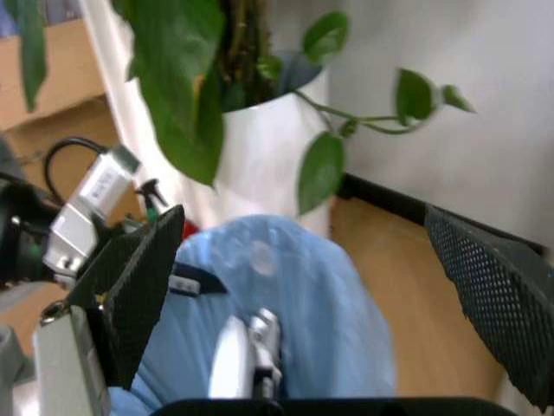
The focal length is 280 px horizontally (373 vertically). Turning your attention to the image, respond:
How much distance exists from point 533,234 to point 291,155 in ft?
2.061

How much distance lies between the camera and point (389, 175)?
3.058ft

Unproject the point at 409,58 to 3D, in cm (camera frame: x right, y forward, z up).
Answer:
(37.5, 76.5, 31.0)

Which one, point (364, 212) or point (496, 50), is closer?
point (496, 50)

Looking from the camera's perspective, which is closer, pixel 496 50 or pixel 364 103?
pixel 496 50

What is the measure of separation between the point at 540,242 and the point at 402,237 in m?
0.314

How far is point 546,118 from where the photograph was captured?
60.5 centimetres

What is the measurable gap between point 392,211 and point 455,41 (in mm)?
419

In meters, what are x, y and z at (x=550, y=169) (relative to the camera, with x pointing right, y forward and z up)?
(0.623, 0.627, 0.069)

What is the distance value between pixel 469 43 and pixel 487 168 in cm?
23.8

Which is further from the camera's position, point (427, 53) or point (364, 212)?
point (364, 212)

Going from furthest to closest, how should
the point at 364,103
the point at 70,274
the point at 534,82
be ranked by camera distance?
the point at 364,103, the point at 534,82, the point at 70,274

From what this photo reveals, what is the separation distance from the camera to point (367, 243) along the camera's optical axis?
2.875ft

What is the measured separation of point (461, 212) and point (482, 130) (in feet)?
0.598

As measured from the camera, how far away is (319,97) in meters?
0.555

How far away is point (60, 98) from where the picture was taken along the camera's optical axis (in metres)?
0.819

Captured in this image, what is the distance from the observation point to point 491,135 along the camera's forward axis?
68.8 centimetres

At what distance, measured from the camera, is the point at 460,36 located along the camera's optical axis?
67.0cm

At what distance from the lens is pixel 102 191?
24.3cm

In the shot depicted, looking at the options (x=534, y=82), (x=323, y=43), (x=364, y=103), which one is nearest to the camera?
(x=323, y=43)

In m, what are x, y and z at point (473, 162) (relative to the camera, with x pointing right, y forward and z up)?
(0.530, 0.735, 0.094)

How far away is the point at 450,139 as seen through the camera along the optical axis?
2.487 feet

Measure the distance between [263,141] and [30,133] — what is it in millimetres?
733
